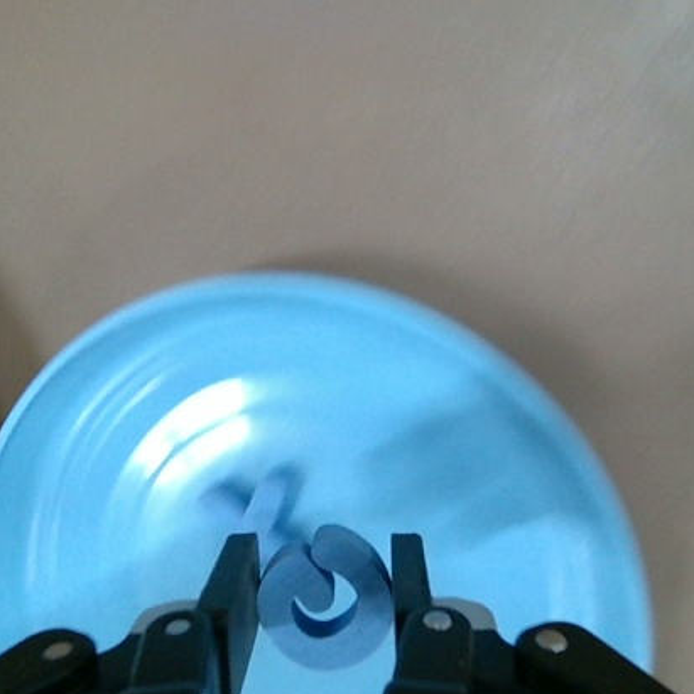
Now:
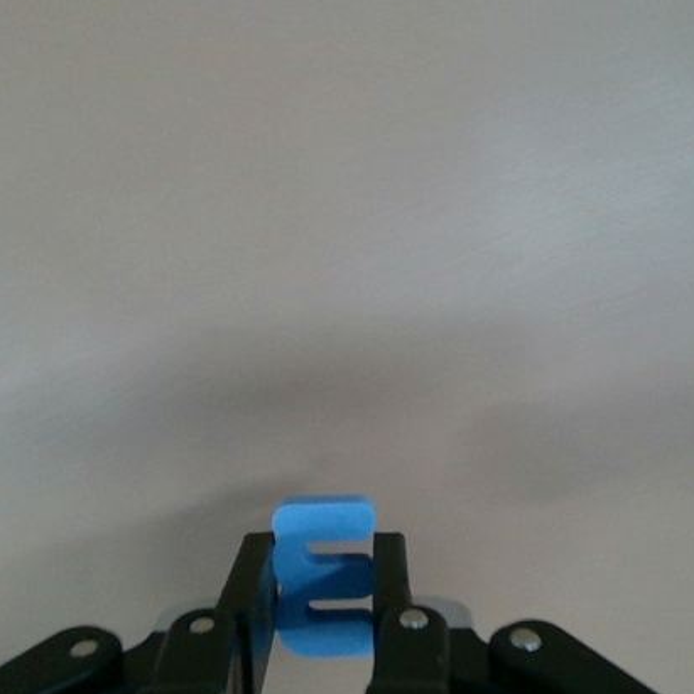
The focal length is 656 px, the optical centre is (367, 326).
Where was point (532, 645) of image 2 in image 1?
on the gripper
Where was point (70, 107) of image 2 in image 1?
out of view
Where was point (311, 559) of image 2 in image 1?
moved
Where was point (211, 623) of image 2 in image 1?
on the gripper
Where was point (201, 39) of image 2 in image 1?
out of view
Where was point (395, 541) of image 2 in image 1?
on the gripper
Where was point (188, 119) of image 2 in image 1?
out of view
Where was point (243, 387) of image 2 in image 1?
out of view
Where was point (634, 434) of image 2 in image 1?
out of view
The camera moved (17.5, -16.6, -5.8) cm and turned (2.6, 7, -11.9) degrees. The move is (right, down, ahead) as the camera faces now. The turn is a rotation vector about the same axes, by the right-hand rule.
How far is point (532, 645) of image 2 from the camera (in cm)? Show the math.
Same point in image 1: it moves with the camera, so can't triangulate
Depth by eye ≈ 10.6 cm
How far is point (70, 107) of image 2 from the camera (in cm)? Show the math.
Same point in image 1: out of view, so can't triangulate
Depth by eye ≈ 24.2 cm
